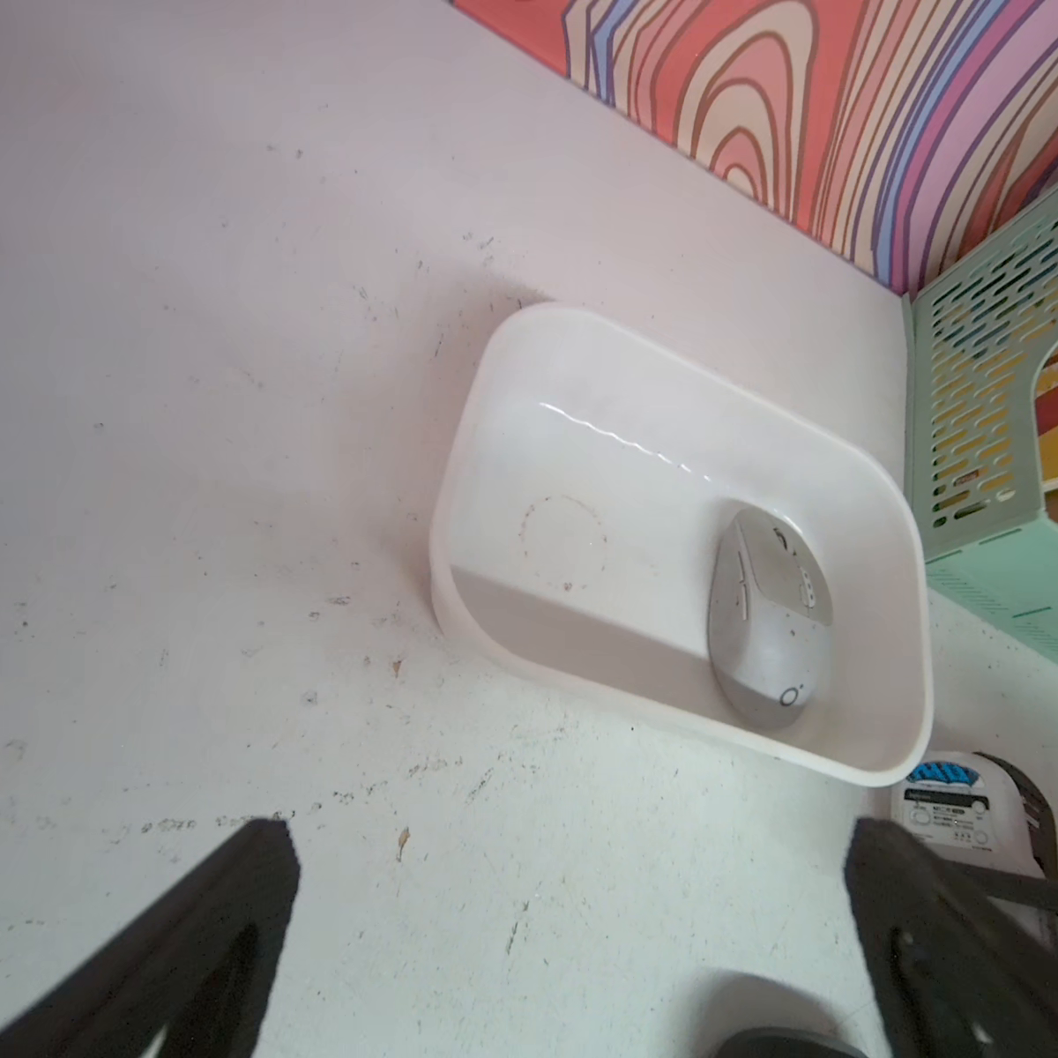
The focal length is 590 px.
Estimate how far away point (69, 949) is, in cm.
18.3
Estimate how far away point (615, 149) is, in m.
0.430
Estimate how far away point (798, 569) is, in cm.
30.8
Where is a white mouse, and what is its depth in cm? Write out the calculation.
Position in the image: (772, 611)
Opposite edges: (708, 618), (831, 618)
Size in the image = 831 - 708 = 123 px
True size: about 6.1 cm
Distance = focal length * true size / size in the image = 590 * 6.1 / 123 = 29.3 cm
